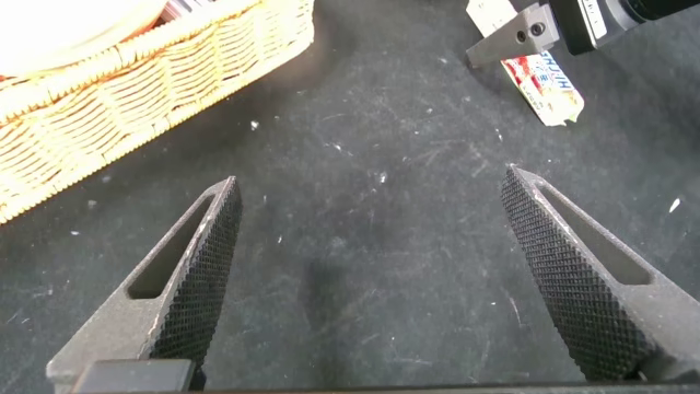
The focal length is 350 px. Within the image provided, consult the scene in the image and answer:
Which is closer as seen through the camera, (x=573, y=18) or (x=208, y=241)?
(x=208, y=241)

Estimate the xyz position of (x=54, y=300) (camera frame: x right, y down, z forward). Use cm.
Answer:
(-14.3, 5.2, 17.3)

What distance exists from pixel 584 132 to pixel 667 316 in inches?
10.07

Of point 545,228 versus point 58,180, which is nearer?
point 545,228

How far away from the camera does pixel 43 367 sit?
0.162m

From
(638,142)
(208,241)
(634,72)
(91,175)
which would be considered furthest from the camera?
(634,72)

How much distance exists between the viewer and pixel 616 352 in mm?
72

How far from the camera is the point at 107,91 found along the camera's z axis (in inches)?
6.59

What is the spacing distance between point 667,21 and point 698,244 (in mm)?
245

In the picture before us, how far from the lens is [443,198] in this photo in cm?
23.1

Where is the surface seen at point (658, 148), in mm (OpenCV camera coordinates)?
(257, -38, 285)

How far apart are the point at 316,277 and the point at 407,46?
0.639 ft

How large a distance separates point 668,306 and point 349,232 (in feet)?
0.506

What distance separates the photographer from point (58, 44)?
13.9cm

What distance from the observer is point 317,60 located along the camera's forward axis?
25.8 cm

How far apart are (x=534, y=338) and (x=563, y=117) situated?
0.561ft

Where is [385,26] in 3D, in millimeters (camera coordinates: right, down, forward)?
(34, -136, 284)

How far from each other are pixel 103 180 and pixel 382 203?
163mm

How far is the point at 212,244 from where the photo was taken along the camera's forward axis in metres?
0.099

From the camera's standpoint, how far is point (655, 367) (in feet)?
0.210

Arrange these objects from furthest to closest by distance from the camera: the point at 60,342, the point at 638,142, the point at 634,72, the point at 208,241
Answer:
the point at 634,72
the point at 638,142
the point at 60,342
the point at 208,241

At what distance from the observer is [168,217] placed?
7.77 inches
